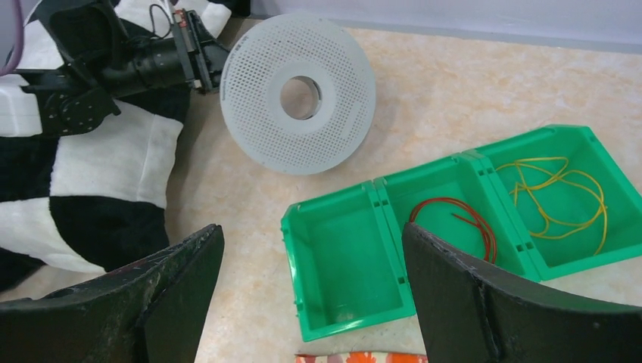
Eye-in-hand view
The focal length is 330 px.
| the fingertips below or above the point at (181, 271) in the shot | above |
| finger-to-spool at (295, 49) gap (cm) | 30.7 |
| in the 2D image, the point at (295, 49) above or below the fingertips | above |
